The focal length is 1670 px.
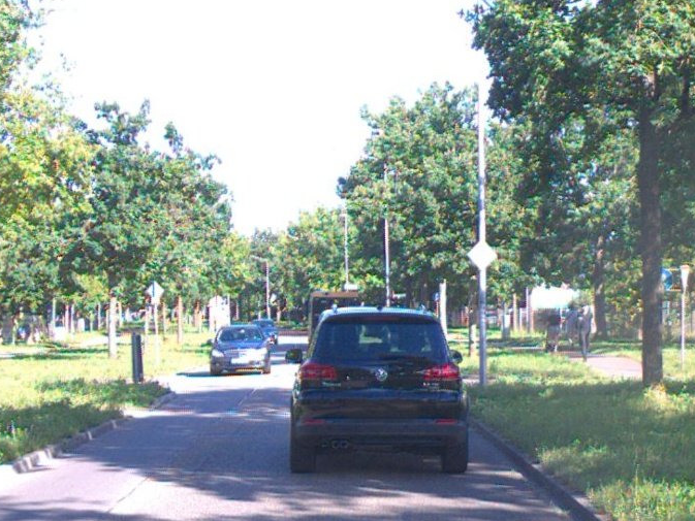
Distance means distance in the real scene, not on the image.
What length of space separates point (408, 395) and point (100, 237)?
44523mm

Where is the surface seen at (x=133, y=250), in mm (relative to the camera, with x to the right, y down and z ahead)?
(-7775, -356, 61203)

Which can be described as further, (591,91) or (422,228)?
(422,228)

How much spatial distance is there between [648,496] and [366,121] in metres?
54.6

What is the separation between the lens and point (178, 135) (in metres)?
61.8

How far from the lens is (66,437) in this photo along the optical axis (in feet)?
70.9

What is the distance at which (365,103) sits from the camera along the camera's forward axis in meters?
66.7

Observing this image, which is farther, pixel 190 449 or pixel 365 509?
pixel 190 449

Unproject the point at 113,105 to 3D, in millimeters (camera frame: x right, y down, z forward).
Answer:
(-8337, -5241, 60061)

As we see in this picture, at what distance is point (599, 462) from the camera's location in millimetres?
15634

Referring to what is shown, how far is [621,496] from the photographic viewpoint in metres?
12.8

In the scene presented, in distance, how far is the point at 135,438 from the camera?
23.0 meters

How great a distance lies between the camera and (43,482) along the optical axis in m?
16.8

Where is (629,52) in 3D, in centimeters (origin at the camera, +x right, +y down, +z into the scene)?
(357, -251, 2109)

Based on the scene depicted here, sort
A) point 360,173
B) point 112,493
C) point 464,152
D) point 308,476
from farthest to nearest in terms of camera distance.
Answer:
1. point 360,173
2. point 464,152
3. point 308,476
4. point 112,493

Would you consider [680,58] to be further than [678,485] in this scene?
Yes

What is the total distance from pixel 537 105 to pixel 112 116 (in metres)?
39.8

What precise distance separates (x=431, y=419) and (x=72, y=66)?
21183 mm

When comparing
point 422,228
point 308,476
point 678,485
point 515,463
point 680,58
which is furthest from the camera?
point 422,228

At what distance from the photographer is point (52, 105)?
3545 centimetres

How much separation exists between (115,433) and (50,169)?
13064 millimetres

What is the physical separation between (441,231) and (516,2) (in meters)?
32.1

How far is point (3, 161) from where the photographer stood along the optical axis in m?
34.6
